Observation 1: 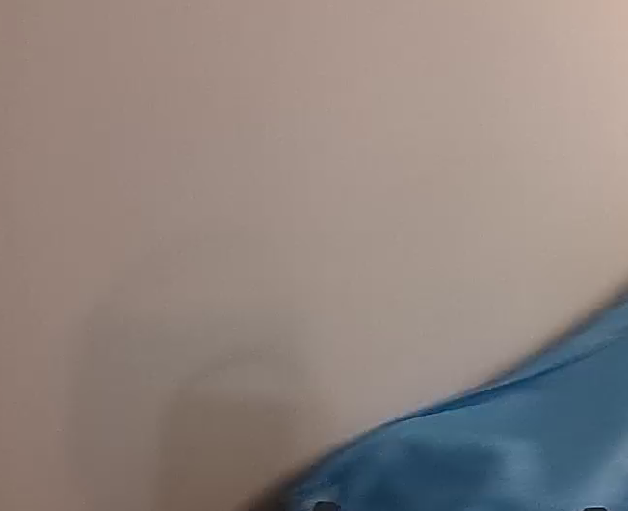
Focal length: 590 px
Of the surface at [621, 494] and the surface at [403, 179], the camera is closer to the surface at [621, 494].
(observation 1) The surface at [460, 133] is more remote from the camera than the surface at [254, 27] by 6.1 centimeters.
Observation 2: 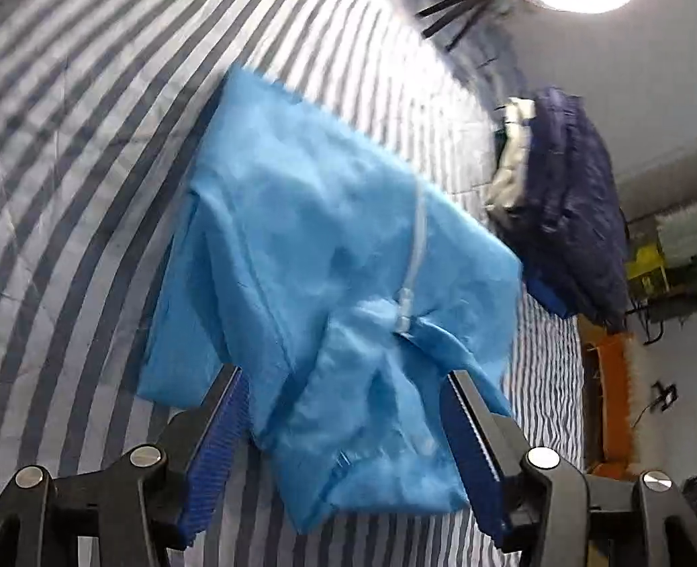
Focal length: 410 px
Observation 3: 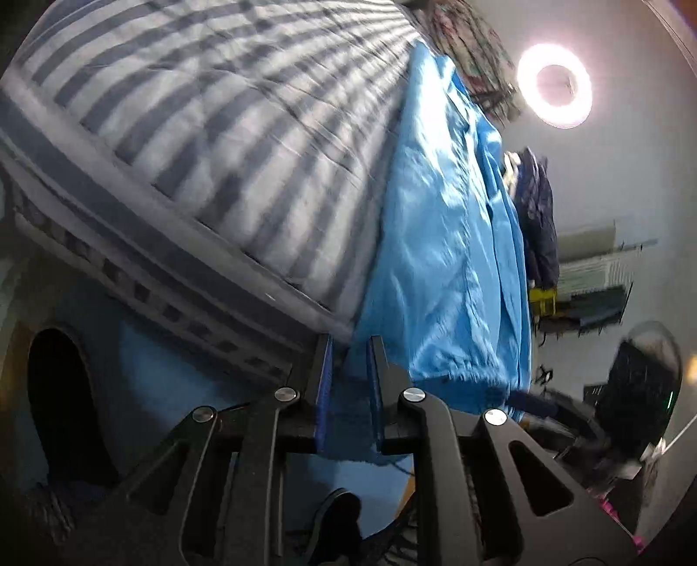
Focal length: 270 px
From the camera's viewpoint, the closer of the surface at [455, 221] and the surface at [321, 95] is the surface at [321, 95].
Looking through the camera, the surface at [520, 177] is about 54.9 centimeters away.
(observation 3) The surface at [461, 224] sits 25.0 centimeters from the camera.
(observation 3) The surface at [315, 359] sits 9.2 centimeters from the camera.
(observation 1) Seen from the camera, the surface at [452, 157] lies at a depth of 33.7 centimeters.
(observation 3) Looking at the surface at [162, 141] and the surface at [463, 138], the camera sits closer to the surface at [162, 141].
